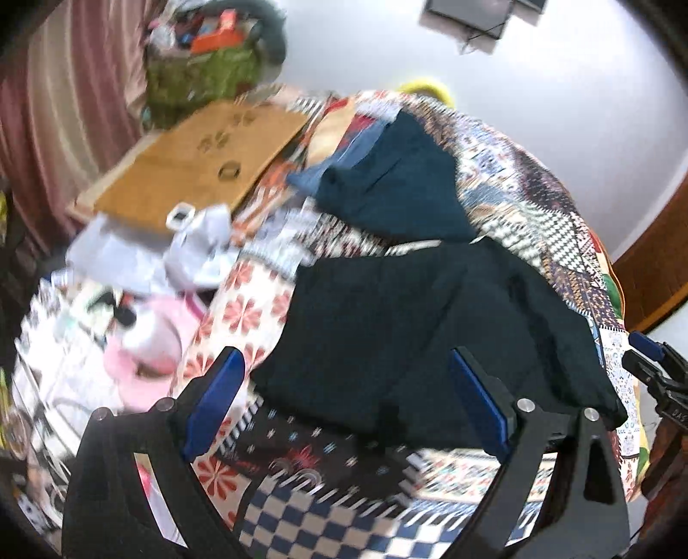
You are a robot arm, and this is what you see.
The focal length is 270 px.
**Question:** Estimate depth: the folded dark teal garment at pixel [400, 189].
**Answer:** Roughly 42.5 centimetres

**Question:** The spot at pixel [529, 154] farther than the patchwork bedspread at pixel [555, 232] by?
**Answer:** Roughly 14.8 centimetres

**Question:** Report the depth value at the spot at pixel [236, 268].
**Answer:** Roughly 30.1 centimetres

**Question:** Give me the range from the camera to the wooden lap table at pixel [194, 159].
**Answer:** Roughly 44.9 centimetres

